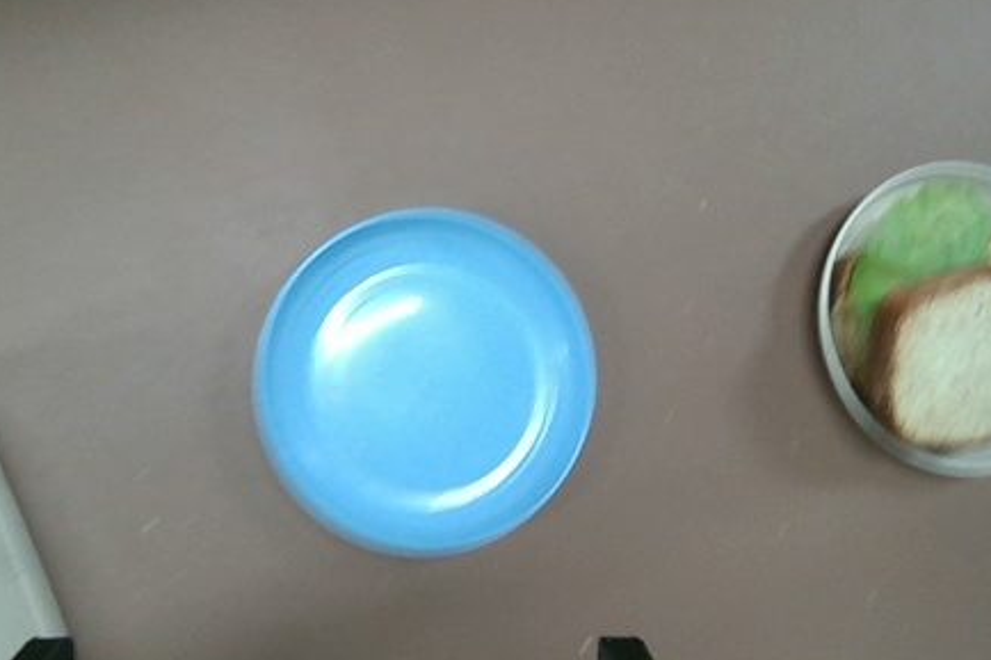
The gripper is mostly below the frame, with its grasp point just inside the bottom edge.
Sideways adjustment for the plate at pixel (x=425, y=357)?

About 2.8 cm right.

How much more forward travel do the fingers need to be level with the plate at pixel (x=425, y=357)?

It's 37.3 cm.

